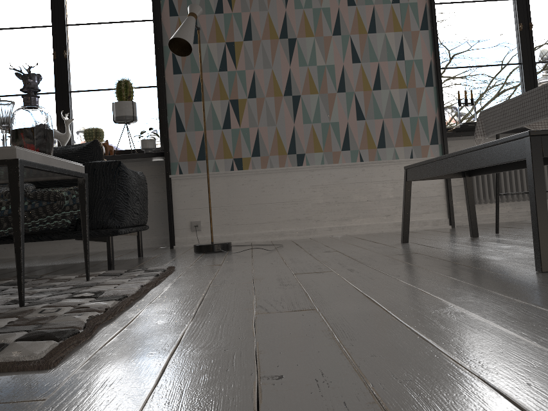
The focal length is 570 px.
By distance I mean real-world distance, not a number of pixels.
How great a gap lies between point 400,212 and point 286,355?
3865 millimetres

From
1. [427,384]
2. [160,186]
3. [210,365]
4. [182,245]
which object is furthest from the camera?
[160,186]

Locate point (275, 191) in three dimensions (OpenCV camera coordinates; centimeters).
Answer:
(2, -12, 470)

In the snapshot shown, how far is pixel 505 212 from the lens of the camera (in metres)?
5.07

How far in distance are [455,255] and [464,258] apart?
158mm

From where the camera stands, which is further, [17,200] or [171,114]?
[171,114]

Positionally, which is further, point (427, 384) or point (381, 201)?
point (381, 201)

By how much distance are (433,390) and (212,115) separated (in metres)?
4.09

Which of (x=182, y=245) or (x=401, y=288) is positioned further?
(x=182, y=245)

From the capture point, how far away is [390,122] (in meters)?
4.75

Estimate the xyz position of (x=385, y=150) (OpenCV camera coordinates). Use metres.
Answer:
(0.93, -0.46, 4.74)

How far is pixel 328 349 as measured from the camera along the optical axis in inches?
41.2

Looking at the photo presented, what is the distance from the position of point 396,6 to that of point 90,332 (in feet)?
13.9

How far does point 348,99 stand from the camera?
4.74 meters

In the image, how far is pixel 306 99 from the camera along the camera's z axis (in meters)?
4.72

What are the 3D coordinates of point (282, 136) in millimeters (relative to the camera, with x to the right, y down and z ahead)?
(69, -576, 4710)

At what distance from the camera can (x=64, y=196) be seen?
2922 mm

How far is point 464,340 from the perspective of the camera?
1.03 metres

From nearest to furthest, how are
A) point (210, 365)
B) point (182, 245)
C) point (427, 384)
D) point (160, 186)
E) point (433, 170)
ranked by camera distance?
point (427, 384) → point (210, 365) → point (433, 170) → point (182, 245) → point (160, 186)

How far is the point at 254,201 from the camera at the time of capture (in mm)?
4688

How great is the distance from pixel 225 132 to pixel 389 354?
384 cm

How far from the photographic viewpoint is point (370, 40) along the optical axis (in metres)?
4.75

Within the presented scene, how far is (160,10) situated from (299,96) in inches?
53.6
